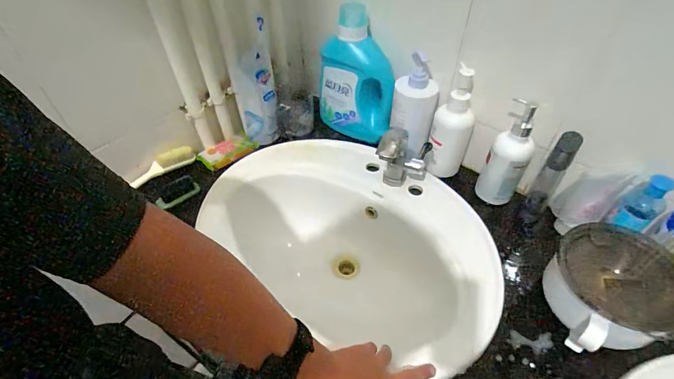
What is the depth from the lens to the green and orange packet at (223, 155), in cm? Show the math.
Edge pixels: (206, 167), (255, 142)
Actual span across the view: about 12.0 cm
Span in the image = sqrt((255 - 206)^2 + (167 - 142)^2) = 55 px
Focal length: about 360 px
Distance from the camera = focal length * actual span / span in the image = 360 * 12.0 / 55 = 78.5 cm
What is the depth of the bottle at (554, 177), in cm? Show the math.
Edge pixels: (575, 131), (523, 222)
Actual span across the view: about 17.7 cm
Span in the image = sqrt((575 - 523)^2 + (222 - 131)^2) = 105 px
Distance from the camera = focal length * actual span / span in the image = 360 * 17.7 / 105 = 60.7 cm
